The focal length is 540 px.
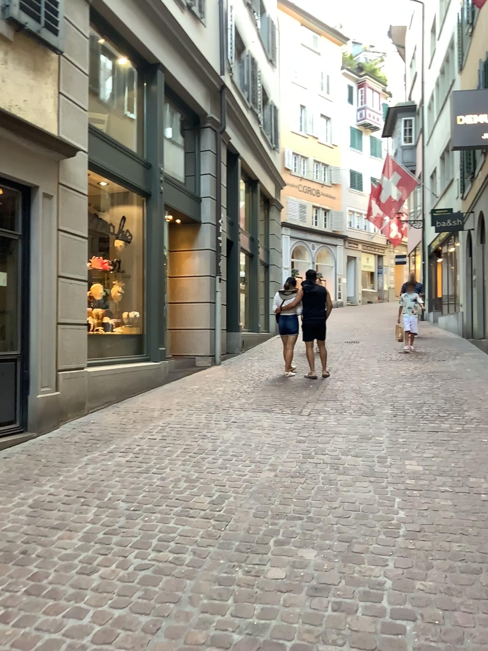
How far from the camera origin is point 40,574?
2.55 metres

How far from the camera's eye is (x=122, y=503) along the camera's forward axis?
3.38 m

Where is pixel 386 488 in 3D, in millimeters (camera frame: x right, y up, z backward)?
(938, -1110, -3541)

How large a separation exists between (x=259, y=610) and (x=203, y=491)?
1.39 metres

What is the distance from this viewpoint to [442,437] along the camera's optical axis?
466cm

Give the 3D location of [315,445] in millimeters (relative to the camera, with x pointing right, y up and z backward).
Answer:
(608, -1066, -4562)

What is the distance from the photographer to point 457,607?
223 cm

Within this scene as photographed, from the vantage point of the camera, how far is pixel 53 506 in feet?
11.0

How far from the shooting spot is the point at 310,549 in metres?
2.74

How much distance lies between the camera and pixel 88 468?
4039mm

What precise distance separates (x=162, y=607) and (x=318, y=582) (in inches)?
27.2

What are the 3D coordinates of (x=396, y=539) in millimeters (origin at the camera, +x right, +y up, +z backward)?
(800, -1149, -2820)

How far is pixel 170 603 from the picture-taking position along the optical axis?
2.32m

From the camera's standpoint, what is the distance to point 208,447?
454cm
